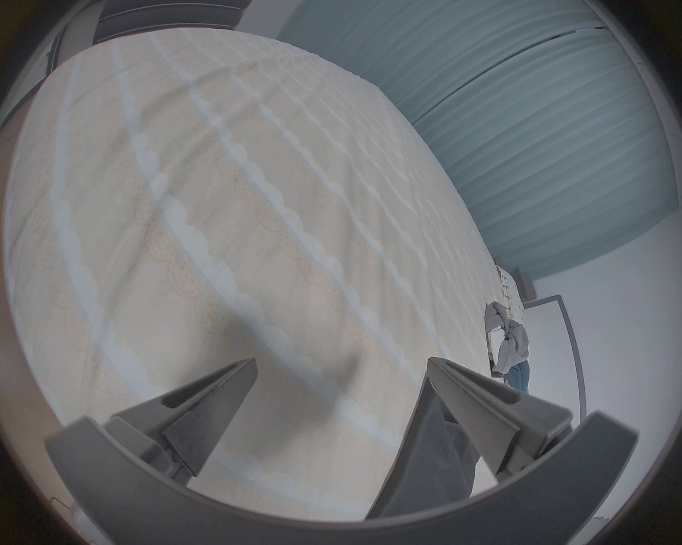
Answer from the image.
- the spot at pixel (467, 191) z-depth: 1167 mm
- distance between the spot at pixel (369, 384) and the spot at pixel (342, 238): 139 mm
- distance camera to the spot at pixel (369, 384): 147 mm
